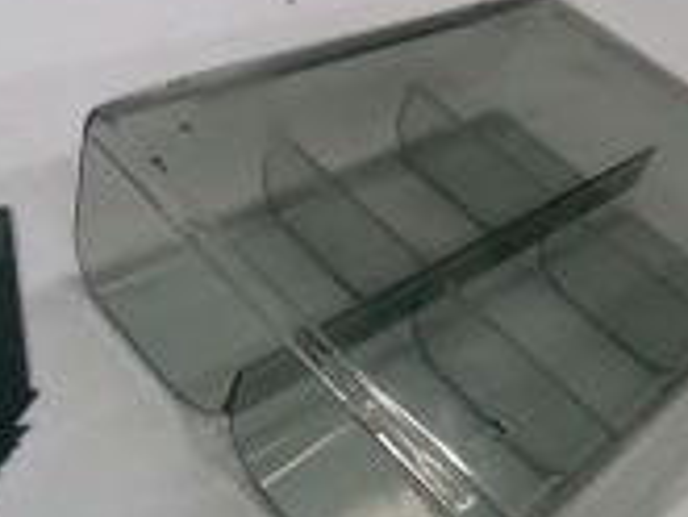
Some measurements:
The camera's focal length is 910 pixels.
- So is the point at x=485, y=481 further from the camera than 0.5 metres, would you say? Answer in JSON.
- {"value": false}
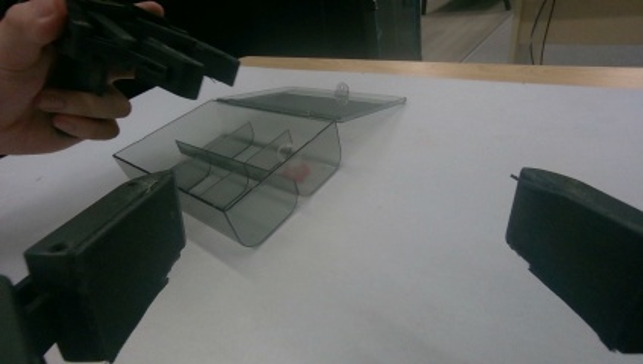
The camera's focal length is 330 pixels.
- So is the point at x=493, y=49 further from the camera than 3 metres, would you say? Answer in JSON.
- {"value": false}
